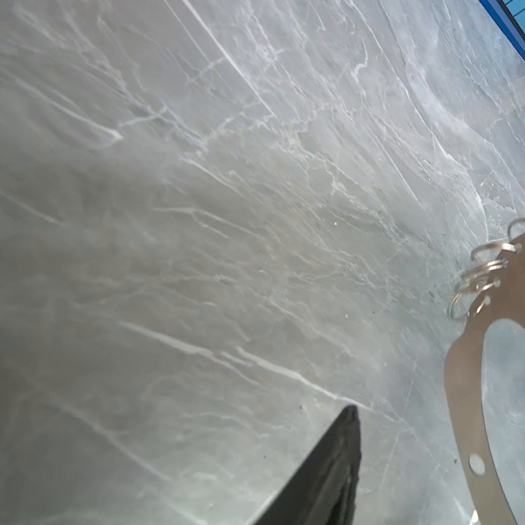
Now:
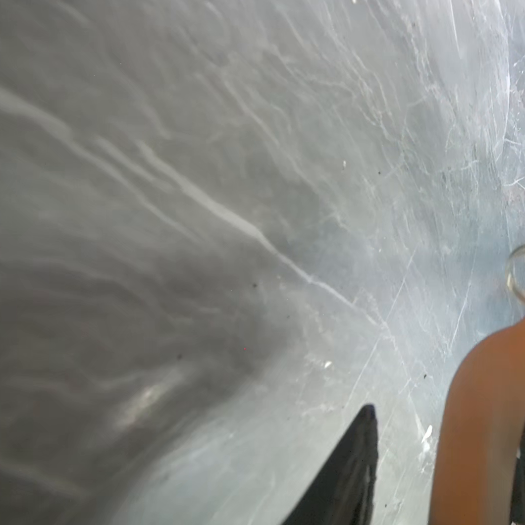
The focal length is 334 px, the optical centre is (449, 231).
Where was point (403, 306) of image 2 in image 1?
[417, 402]
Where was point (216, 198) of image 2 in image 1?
[273, 363]
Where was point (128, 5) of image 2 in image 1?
[228, 289]
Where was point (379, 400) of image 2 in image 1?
[410, 485]
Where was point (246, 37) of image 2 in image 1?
[279, 275]
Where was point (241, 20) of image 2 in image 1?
[275, 269]
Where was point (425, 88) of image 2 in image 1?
[398, 244]
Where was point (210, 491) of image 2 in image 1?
out of view
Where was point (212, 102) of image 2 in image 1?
[266, 314]
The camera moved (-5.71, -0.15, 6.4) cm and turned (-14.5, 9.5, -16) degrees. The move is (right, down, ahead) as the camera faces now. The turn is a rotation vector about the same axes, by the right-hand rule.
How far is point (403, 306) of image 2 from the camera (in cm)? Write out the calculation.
In image 1: (417, 402)
Lens distortion: small, but non-square pixels can throw off triangulation
Estimated depth ≈ 17.2 cm
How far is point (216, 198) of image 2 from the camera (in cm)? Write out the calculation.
In image 1: (273, 363)
Lens distortion: small, but non-square pixels can throw off triangulation
Estimated depth ≈ 8.2 cm
